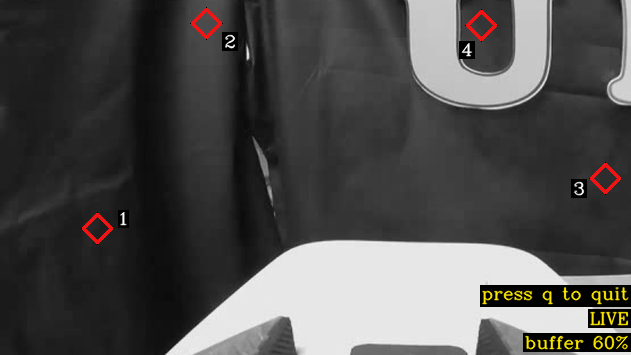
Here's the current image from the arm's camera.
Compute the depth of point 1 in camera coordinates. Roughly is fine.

460 mm.

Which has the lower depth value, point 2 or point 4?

Point 4.

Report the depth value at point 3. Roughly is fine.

482 mm.

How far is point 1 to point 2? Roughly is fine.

432 mm.

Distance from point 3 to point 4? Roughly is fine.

375 mm.

